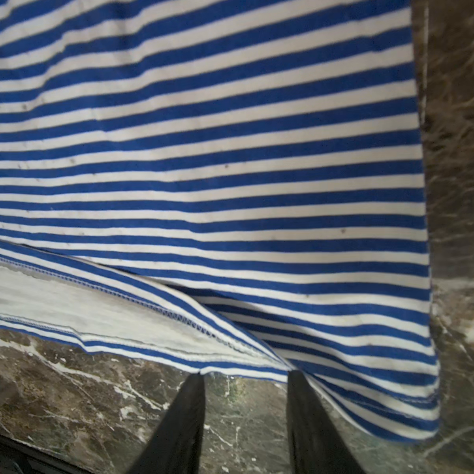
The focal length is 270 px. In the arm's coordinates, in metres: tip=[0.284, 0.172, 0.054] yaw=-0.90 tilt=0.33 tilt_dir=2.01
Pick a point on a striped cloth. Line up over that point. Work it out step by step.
Striped cloth: pixel (175, 153)
Spot straight below the gripper: (273, 311)
Offset right in the picture ≈ -0.049 m
Offset up in the picture ≈ 0.069 m
Picture right, in the arm's axes = (cos(yaw), sin(yaw)) = (cos(-0.90), sin(-0.90)) = (0.622, -0.783)
Picture up, in the arm's axes = (-sin(yaw), cos(yaw)) = (0.783, 0.622)
Move = offset right × picture right + offset up × picture up = -0.049 × (0.622, -0.783) + 0.069 × (0.783, 0.622) = (0.024, 0.081) m
Goal = tip + move = (0.284, 0.172) + (0.024, 0.081) = (0.308, 0.253) m
Length of the move = √(0.024² + 0.081²) = 0.084 m
Lined up before moving (within 0.02 m)? 0.084 ≥ 0.02, so no
